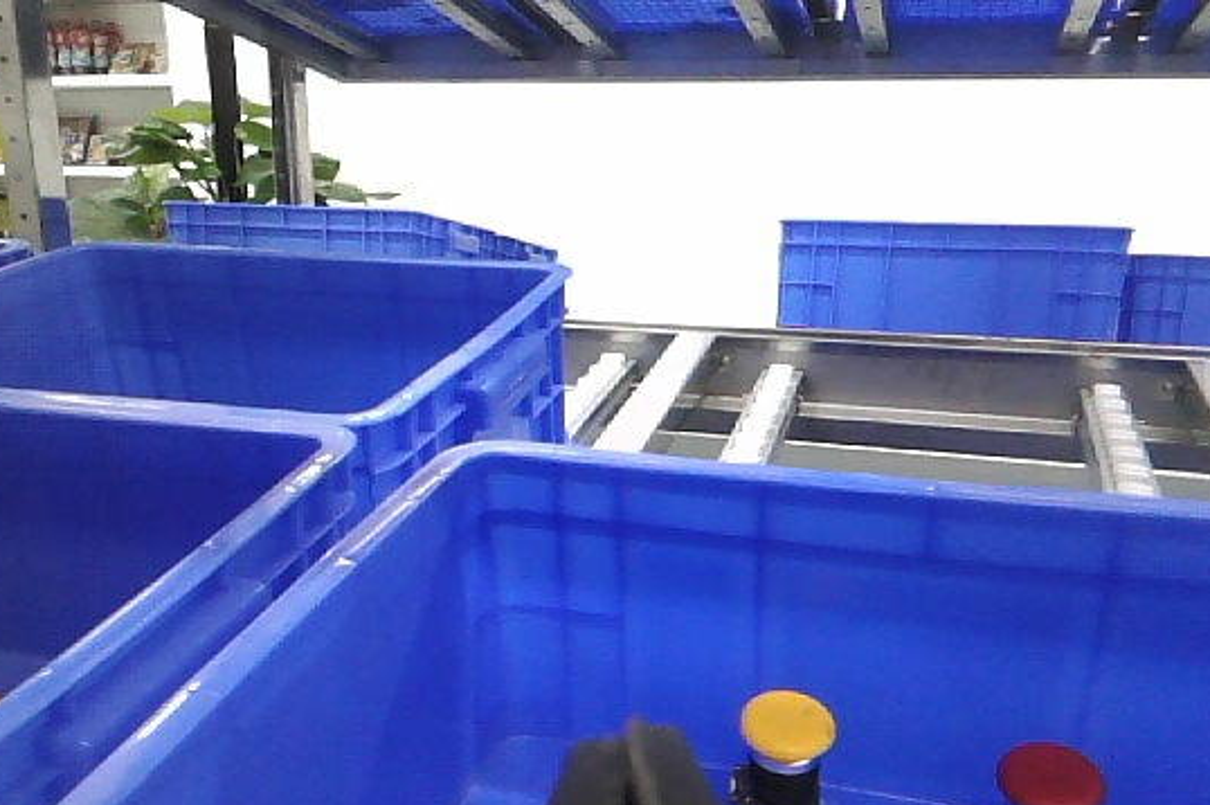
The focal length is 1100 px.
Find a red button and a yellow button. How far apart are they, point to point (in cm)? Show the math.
Red button: pixel (1051, 781), depth ~ 40.3 cm
Yellow button: pixel (790, 729), depth ~ 43.2 cm
Gap in the image plane ~ 9.1 cm
Depth gap = 43.2 - 40.3 = 2.9 cm
Straight-line distance = sqrt(gap in the image plane**2 + depth gap**2) = sqrt(9.1**2 + 2.9**2) = 9.6 cm
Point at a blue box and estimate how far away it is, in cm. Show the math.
Location: (851, 275)
Opposite edges: (782, 275), (1124, 284)
Size in pixels = sqrt((1124 - 782)**2 + (284 - 275)**2) = 342 px
Physical size ~ 34.6 cm
Depth = focal length * physical size / size in pixels = 1100 * 34.6 / 342 = 111.3 cm
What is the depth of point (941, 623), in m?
0.454
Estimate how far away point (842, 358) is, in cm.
118.8
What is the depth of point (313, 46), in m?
1.486
